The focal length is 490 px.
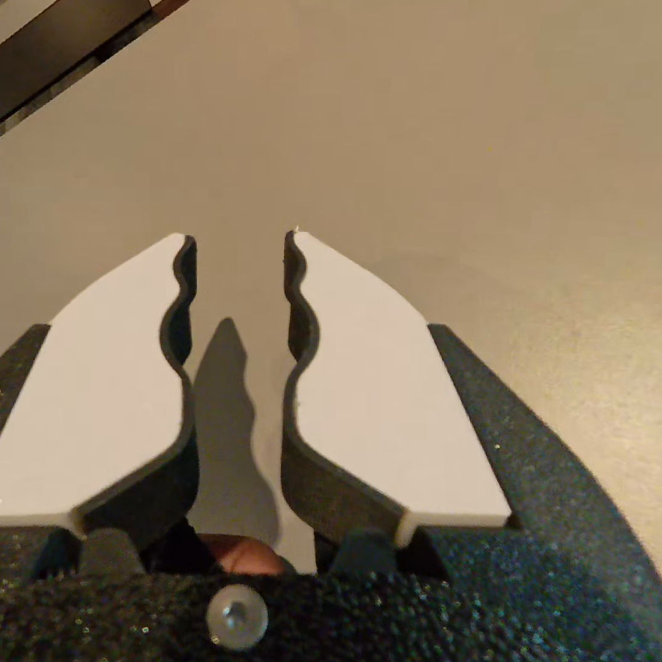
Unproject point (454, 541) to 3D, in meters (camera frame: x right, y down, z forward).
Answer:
(0.014, 0.025, 0.068)

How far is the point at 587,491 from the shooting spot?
77mm

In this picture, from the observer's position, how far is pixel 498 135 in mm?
173

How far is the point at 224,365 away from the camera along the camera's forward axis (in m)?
0.174

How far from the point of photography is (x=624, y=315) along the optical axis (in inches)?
5.70

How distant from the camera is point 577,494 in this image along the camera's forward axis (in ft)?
0.251

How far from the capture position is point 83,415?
0.072m

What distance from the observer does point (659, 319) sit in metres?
0.143

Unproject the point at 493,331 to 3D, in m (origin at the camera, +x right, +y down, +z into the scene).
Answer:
(0.044, -0.002, 0.153)

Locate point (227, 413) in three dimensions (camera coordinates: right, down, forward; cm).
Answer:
(-3.7, 2.7, 16.7)

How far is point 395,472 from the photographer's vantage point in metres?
0.074

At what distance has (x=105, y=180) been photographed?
22.8 cm
